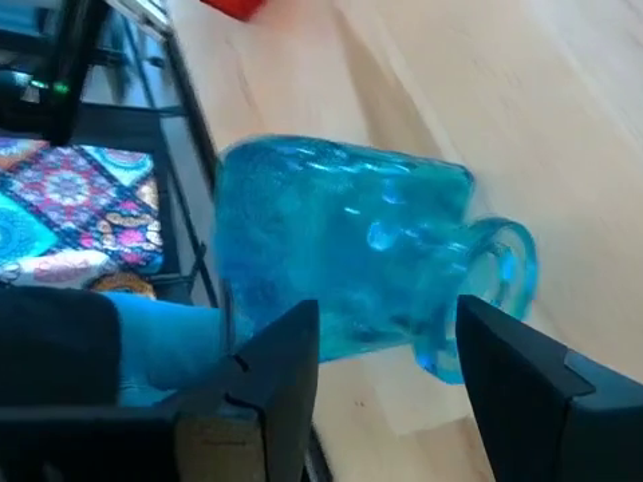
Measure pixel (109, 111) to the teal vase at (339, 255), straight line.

2.273 metres

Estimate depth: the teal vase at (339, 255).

0.136 metres

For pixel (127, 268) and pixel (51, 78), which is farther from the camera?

Pixel (127, 268)

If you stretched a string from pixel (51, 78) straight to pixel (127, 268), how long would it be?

1.467 metres

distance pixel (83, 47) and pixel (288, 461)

0.503 metres

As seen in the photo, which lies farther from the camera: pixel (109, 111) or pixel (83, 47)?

Pixel (109, 111)

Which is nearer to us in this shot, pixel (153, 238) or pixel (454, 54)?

Pixel (454, 54)

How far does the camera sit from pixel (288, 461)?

0.075 metres

